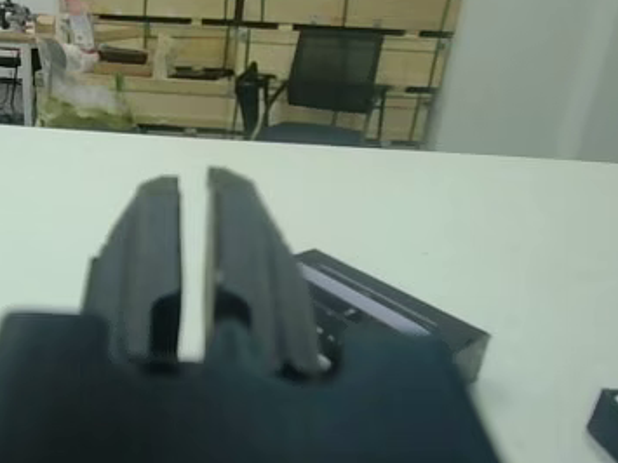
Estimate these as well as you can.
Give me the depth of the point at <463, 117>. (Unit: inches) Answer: That's 110.2 inches.
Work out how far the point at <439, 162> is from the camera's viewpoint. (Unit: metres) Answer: I'd estimate 0.719 metres.
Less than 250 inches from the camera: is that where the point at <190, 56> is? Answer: Yes
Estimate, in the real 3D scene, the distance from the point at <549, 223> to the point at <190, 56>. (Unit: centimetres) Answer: 269.9 centimetres
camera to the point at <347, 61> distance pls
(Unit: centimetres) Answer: Looks like 252.3 centimetres.
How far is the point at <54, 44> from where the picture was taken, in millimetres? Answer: It's about 2314 millimetres away.
